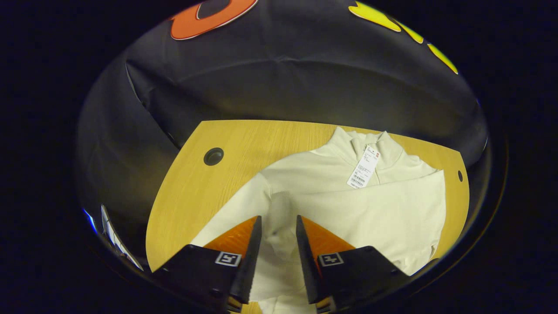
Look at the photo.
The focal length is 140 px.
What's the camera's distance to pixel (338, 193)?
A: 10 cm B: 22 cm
B
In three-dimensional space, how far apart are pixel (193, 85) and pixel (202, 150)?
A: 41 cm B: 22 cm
B
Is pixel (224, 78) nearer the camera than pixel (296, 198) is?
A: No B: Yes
A
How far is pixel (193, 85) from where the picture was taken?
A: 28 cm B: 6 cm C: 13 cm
A
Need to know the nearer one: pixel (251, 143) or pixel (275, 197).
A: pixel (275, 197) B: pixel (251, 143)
A
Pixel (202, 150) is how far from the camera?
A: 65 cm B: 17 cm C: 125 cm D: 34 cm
D
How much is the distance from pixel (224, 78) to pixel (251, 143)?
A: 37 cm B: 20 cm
B
